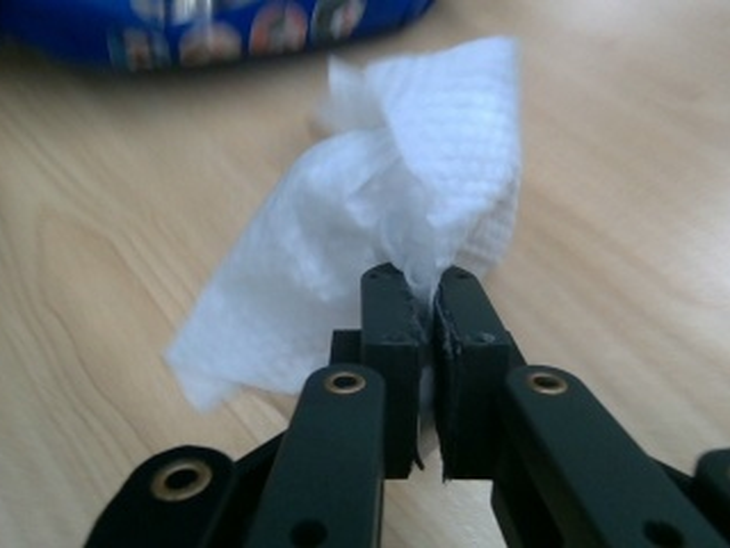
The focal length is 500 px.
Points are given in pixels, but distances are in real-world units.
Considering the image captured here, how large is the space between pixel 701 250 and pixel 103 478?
0.177 metres

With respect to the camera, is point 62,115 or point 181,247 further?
point 62,115

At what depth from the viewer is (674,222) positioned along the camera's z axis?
15.9cm

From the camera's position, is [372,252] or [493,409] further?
[372,252]

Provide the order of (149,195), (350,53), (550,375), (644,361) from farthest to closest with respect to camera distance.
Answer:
(350,53) → (149,195) → (644,361) → (550,375)

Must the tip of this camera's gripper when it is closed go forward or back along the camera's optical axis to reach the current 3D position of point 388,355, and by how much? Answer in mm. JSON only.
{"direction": "back", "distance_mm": 37}

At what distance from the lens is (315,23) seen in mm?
173

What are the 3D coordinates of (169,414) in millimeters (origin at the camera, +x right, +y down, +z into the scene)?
(-46, 33, 118)

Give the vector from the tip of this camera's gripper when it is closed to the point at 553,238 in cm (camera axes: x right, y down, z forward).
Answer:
(4.7, -1.7, 4.1)

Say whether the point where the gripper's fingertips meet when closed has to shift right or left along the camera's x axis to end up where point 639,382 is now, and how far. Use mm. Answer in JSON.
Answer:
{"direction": "right", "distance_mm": 61}

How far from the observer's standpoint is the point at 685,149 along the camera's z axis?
7.03 inches

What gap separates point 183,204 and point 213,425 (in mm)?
70

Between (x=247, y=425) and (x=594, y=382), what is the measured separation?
0.088 m

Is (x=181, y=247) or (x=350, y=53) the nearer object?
(x=181, y=247)

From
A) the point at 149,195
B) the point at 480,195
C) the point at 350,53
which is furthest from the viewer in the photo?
the point at 350,53

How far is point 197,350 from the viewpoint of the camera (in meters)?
0.124

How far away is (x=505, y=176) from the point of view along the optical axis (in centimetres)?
10.9

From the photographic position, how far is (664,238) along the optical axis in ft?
0.509

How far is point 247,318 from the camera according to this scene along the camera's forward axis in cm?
11.3

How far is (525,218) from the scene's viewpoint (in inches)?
6.17

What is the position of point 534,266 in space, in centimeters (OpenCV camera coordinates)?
(5.1, -0.2, 14.7)

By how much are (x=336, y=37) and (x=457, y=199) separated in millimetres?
115

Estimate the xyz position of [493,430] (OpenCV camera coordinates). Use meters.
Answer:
(0.020, 0.024, 0.075)

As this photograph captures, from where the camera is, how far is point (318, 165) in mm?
114

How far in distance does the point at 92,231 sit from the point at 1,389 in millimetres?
48

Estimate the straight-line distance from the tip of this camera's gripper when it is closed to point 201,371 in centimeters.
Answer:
5.6

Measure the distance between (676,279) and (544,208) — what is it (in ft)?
0.145
